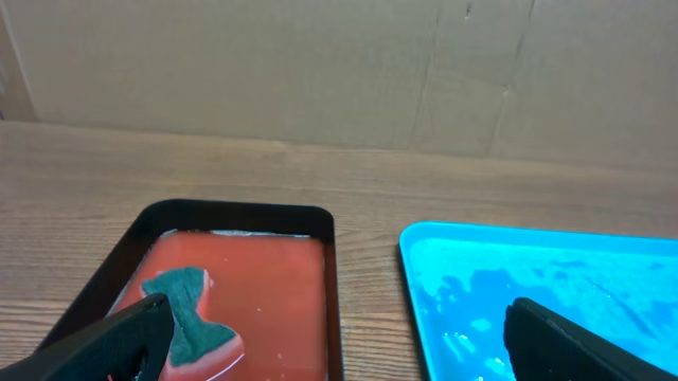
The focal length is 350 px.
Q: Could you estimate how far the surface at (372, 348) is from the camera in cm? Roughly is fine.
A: Approx. 27 centimetres.
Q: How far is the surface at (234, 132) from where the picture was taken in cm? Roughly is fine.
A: Approx. 61 centimetres.
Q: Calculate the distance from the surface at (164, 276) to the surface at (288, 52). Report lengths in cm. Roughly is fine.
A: Approx. 41 centimetres.
